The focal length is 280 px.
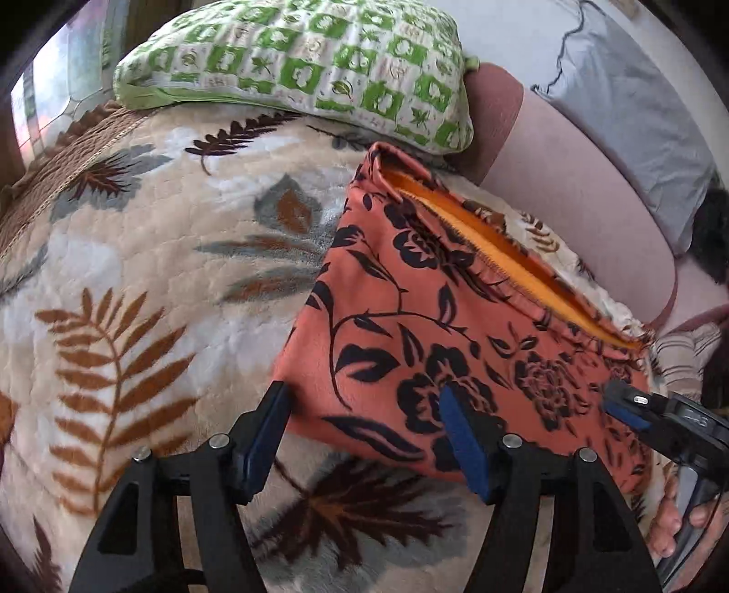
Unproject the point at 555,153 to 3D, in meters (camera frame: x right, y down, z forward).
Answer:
(0.324, -0.269, 0.330)

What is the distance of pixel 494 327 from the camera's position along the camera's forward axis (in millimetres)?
204

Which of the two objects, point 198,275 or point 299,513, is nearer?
point 299,513

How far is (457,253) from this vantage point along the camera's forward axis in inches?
8.57

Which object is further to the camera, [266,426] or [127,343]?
[127,343]

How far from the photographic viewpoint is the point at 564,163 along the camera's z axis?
333 mm

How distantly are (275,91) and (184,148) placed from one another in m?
0.117

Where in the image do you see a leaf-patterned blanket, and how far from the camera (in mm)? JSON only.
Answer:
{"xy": [137, 274], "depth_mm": 140}

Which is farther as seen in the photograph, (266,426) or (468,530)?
(468,530)

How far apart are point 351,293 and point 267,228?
0.094 metres

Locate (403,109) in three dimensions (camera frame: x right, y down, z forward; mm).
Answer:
(44, -225, 247)

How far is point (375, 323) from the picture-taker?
15.0cm

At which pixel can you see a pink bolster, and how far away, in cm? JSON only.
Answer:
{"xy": [570, 192], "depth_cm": 35.4}

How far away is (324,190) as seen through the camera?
0.766 ft

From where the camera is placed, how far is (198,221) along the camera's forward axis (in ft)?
0.580

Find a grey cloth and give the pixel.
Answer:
[638, 105]

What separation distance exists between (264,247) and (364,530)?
19.1 cm

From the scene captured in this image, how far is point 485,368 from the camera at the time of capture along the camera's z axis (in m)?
0.175

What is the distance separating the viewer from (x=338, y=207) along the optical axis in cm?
23.1

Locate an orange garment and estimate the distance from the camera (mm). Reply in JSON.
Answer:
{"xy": [438, 329], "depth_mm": 171}

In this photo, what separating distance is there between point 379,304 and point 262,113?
0.300 meters
